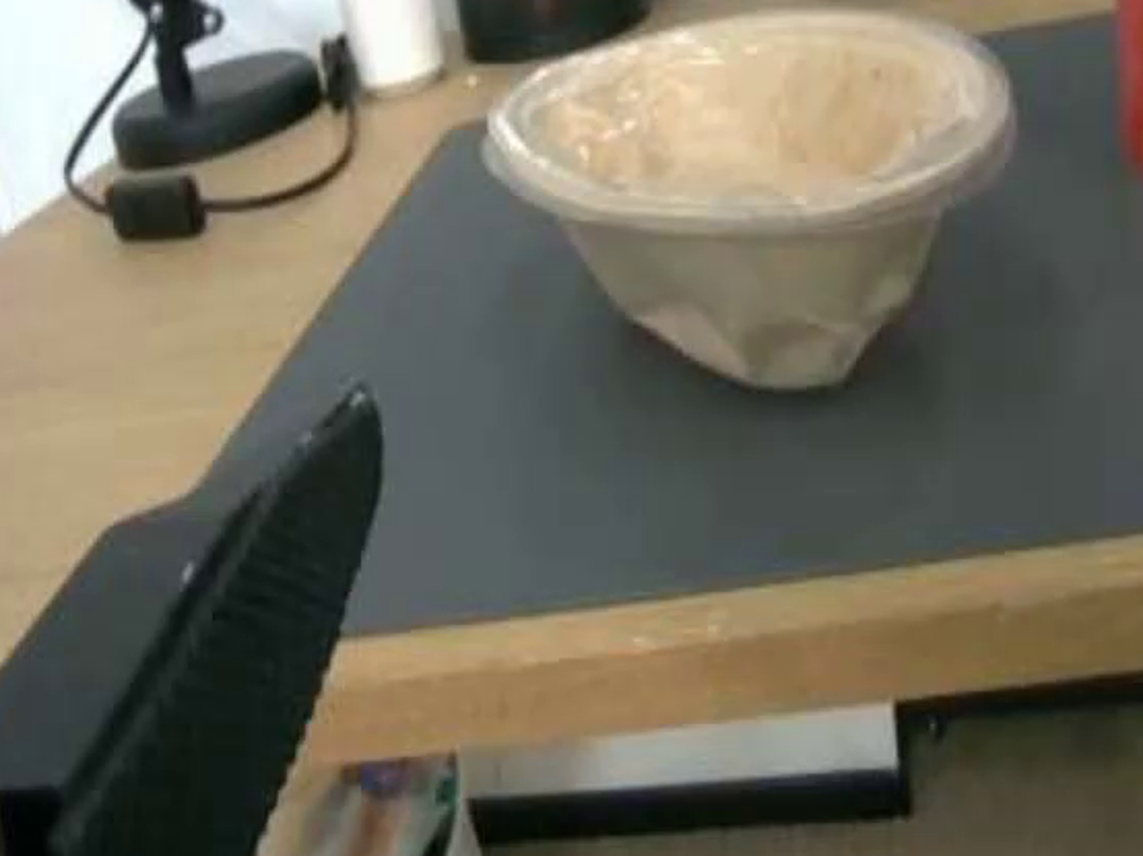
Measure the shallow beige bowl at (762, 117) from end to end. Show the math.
Actual span ≈ 14.1 cm
Edges: (626, 312), (838, 10)
Span in the image = sqrt((838 - 626)^2 + (312 - 10)^2) = 369 px
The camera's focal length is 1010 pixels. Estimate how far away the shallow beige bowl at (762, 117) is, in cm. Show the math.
Distance from the camera = focal length * actual span / span in the image = 1010 * 14.1 / 369 = 38.6 cm
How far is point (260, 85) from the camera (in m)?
0.724
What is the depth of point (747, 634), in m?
0.258
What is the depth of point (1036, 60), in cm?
57.5
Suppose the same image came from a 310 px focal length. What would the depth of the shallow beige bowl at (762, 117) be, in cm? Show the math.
Distance from the camera = focal length * actual span / span in the image = 310 * 14.1 / 369 = 11.8 cm
